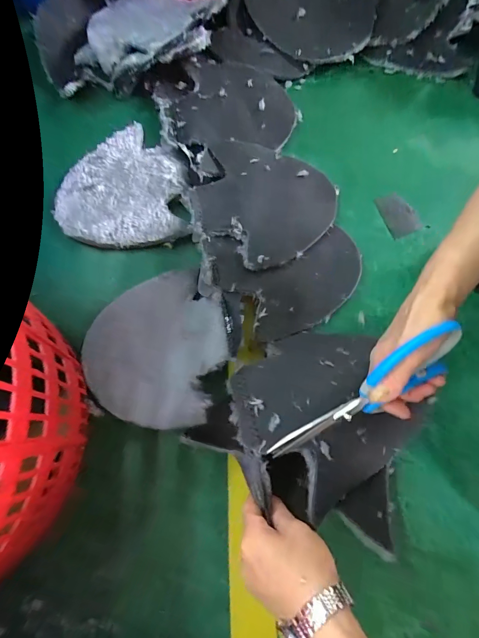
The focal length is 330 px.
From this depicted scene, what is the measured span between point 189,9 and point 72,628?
0.874 metres

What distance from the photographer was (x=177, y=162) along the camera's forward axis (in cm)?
49.7

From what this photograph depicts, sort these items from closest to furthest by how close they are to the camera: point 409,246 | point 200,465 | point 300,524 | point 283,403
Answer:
point 300,524
point 283,403
point 200,465
point 409,246

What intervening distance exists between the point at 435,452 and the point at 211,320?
12.33 inches

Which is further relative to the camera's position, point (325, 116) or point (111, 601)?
point (325, 116)

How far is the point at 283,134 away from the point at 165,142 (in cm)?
18.8

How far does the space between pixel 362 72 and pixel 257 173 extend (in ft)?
0.941

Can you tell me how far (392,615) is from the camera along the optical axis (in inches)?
13.75

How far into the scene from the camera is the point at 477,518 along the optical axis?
0.378m

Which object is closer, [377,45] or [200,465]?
[200,465]

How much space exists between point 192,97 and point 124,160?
16.1 cm

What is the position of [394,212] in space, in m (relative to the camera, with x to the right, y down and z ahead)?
(0.231, -0.159, 0.492)

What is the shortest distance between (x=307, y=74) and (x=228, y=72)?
13.7cm

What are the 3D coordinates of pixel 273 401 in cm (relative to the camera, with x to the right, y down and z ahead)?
(3.5, 8.4, 33.5)

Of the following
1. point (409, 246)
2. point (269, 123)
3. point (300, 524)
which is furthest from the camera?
point (269, 123)

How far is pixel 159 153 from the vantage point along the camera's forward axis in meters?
0.508

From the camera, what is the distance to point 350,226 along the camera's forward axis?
1.574 ft

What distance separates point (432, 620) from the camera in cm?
34.3

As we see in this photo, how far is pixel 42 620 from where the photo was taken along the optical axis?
352 mm

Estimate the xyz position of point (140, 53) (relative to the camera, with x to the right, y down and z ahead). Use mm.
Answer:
(-158, -424, 526)

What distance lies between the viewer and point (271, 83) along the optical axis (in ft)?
1.776

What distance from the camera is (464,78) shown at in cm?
55.4

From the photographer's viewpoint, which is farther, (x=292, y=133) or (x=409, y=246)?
(x=292, y=133)
